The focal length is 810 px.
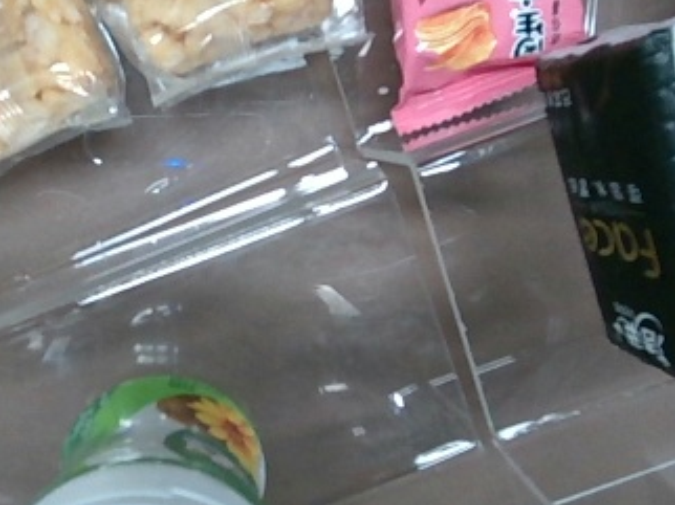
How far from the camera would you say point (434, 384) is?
0.299m

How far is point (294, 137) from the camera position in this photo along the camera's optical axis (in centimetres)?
28.1

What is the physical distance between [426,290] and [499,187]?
4.4cm

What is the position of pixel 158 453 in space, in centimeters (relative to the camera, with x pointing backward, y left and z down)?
(-14.1, 3.2, 3.6)

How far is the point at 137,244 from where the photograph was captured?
0.277 meters

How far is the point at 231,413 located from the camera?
0.192 m

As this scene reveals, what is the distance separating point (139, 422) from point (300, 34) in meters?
0.123

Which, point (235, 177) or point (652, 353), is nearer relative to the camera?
point (652, 353)

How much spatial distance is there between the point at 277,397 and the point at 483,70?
13.2cm

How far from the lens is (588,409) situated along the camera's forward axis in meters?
0.309

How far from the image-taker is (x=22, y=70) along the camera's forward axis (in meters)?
0.223

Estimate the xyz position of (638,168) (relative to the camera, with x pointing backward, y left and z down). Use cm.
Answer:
(-16.8, -5.8, -1.6)

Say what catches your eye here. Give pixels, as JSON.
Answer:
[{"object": "stepped clear acrylic display rack", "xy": [380, 327]}]

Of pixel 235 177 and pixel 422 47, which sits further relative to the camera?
pixel 235 177

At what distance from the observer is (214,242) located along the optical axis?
0.922 feet

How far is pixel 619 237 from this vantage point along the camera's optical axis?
184 millimetres

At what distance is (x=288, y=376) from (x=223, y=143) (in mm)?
86

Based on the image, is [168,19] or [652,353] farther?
[168,19]
